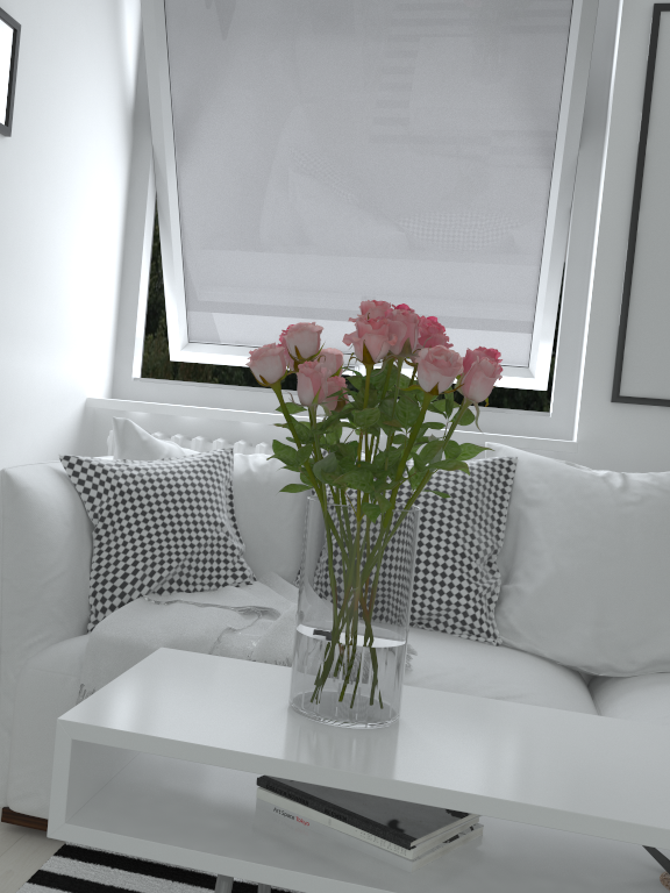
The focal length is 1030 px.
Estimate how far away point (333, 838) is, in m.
1.46
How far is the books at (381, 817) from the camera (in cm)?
146.8
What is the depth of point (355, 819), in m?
1.46
